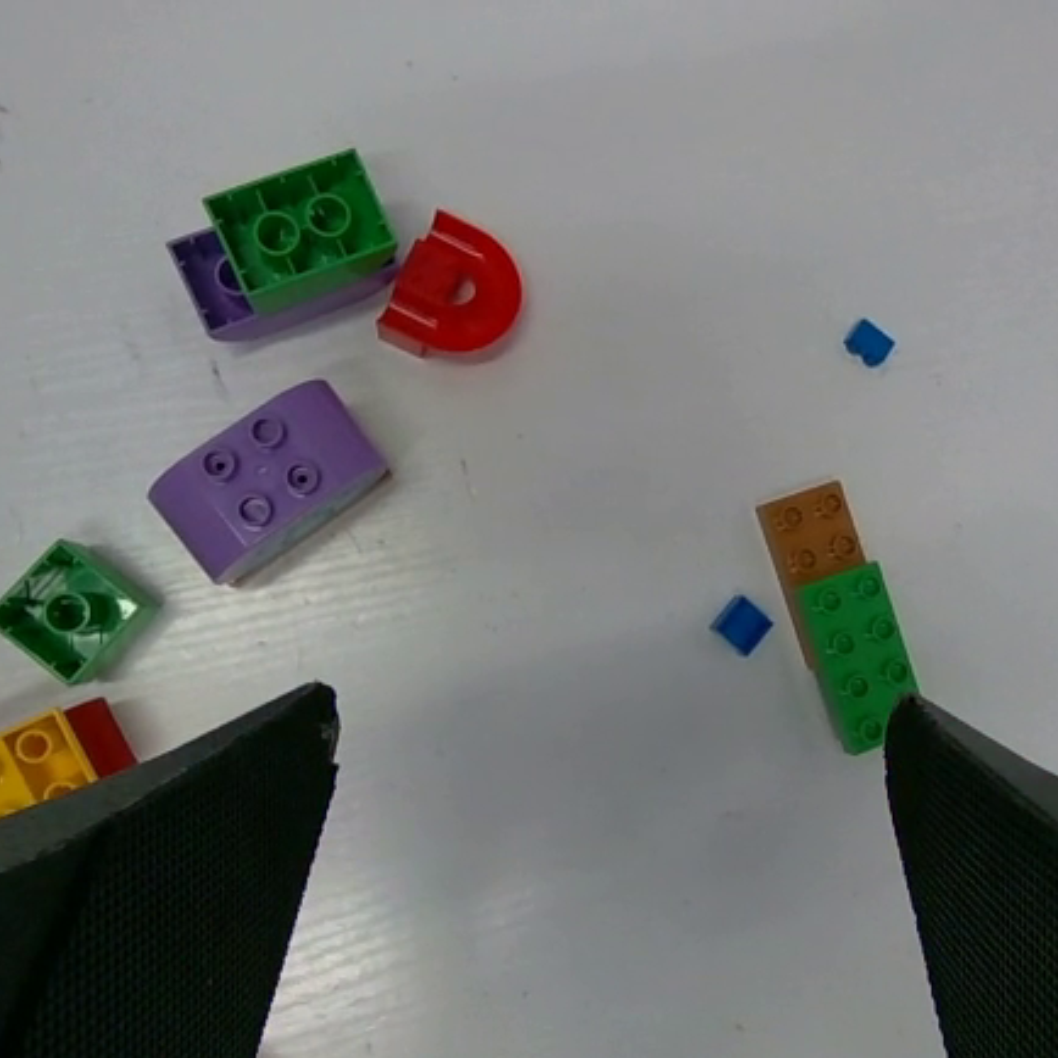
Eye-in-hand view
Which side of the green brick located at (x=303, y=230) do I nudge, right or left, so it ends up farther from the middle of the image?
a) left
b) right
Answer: b) right
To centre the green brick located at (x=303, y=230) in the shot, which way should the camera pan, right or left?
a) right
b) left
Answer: b) left
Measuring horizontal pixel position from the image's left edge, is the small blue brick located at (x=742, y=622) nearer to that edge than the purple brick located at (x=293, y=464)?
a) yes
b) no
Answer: b) no
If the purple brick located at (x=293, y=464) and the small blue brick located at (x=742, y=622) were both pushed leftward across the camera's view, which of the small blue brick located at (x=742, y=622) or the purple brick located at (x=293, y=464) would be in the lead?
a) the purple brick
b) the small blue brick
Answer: a) the purple brick
